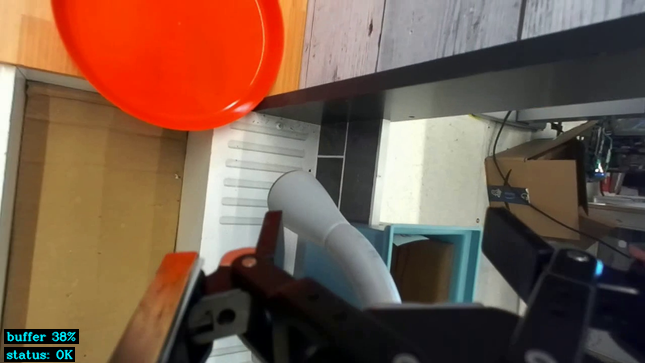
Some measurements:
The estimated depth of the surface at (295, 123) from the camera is 39.1 cm.
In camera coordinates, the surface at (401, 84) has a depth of 21.1 cm.
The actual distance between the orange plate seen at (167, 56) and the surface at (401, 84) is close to 20.9 cm.
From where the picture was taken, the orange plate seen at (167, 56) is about 31.3 cm away.
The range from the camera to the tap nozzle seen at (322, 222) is 23.4 cm.
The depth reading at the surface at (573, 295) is 8.6 cm.
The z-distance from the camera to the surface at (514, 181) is 154.2 cm.
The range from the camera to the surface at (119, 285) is 39.3 cm.
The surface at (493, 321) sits 8.8 cm from the camera.
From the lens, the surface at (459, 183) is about 156.7 cm away.
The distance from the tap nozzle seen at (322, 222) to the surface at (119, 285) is 28.1 cm.
